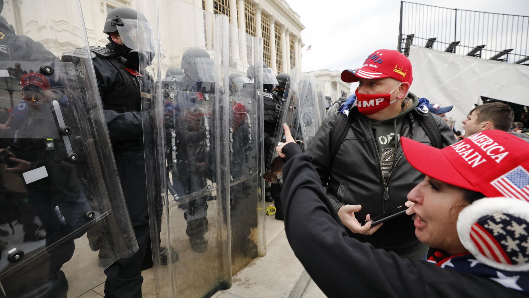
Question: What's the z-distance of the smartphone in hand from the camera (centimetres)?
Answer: 98.7 cm.

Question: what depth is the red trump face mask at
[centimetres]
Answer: 109.8 cm.

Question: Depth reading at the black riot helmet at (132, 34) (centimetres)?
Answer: 136.5 cm.

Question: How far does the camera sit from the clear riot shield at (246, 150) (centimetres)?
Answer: 171.3 cm.

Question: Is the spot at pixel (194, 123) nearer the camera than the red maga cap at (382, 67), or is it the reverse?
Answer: The red maga cap at (382, 67).

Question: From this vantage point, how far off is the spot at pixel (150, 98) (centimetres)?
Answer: 118.0 cm.

